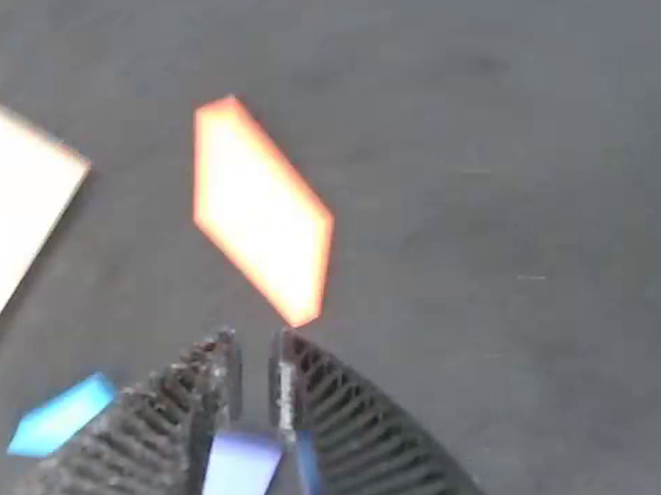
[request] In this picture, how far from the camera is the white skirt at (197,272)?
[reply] No white skirt in this image
[request] Are the camera and the orange parallelogram at (260,208) less than 8.8 cm apart? (yes/no)
[reply] No
[request] Which sits in front relative to the camera, the spot at pixel (108,466) or the spot at pixel (76,332)?
[reply] The spot at pixel (108,466)
